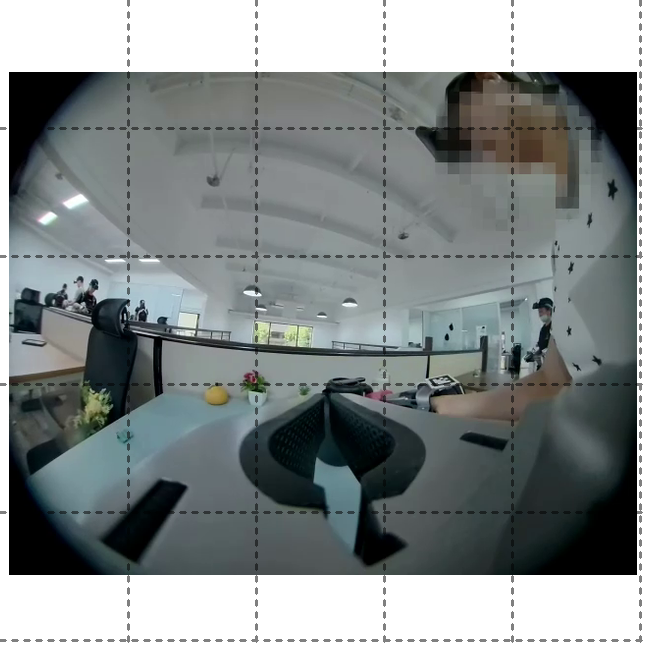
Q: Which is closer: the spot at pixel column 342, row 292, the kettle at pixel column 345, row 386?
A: The kettle at pixel column 345, row 386.
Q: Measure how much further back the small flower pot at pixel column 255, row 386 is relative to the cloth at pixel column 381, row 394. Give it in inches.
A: About 8.3 inches.
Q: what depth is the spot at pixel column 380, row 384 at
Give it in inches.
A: About 28.9 inches.
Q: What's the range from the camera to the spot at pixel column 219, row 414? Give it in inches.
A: About 17.0 inches.
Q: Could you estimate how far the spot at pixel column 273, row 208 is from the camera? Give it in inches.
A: About 108.6 inches.
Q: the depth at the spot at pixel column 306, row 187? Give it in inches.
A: About 87.6 inches.
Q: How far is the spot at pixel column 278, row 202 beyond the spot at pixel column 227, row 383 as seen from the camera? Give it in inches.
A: About 78.8 inches.
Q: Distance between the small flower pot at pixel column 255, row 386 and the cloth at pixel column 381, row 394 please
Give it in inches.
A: About 19.9 inches.
